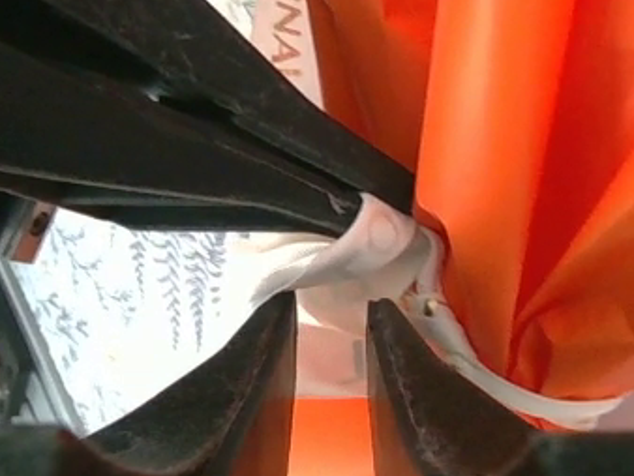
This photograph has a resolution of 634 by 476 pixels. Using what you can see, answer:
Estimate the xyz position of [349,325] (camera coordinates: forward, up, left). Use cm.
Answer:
(15.1, -1.8, -0.7)

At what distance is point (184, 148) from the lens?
125 millimetres

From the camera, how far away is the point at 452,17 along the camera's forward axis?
117mm

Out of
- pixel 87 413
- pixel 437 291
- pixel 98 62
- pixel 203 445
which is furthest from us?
pixel 87 413

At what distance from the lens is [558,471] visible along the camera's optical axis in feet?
0.11

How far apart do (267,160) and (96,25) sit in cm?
3.7

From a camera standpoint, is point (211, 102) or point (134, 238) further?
point (134, 238)

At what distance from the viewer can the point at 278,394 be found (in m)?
0.09

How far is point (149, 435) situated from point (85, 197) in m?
0.09

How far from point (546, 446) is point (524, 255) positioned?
0.10 m

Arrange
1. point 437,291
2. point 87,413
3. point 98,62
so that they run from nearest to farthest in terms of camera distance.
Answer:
point 98,62 → point 437,291 → point 87,413

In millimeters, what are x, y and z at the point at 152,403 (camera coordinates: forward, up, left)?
(91, -20, 20)

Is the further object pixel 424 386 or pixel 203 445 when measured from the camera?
pixel 424 386

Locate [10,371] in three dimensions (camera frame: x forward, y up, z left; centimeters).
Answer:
(48.7, -8.7, 20.0)

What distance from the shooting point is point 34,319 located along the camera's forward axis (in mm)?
475

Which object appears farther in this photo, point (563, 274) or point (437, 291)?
point (437, 291)

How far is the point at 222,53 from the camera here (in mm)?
124

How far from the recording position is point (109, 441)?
0.08m

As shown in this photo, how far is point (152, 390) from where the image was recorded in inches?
13.94

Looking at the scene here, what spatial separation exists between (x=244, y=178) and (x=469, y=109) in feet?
0.13

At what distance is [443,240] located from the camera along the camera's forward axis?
0.14 m

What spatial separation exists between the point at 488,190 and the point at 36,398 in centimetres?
42.4

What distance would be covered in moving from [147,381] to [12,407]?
0.19m
